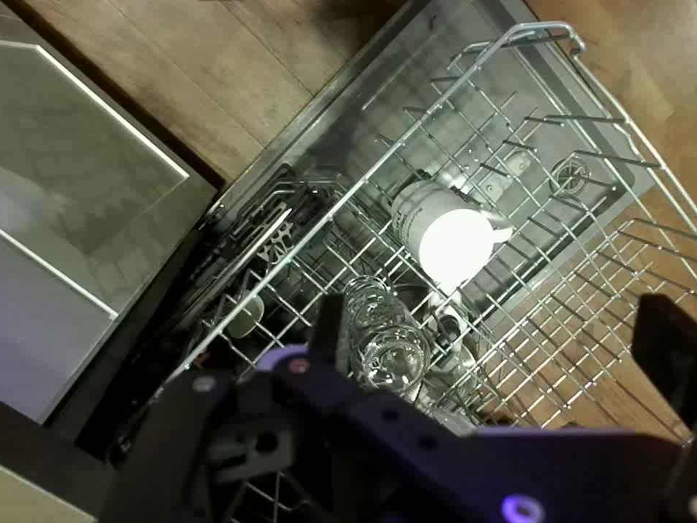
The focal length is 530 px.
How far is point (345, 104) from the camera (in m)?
0.953
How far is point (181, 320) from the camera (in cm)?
56.1
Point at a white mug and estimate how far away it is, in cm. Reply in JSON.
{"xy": [444, 229], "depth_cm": 51.7}
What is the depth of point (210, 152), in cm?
111.3
